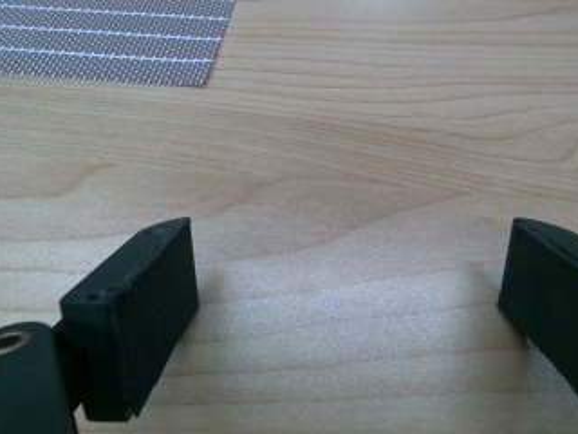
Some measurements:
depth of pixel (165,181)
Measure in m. 0.125
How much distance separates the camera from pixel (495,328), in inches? 3.8
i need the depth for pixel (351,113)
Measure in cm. 13.4
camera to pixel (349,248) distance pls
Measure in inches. 4.3
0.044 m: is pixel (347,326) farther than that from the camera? yes
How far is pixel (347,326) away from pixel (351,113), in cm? 7.3
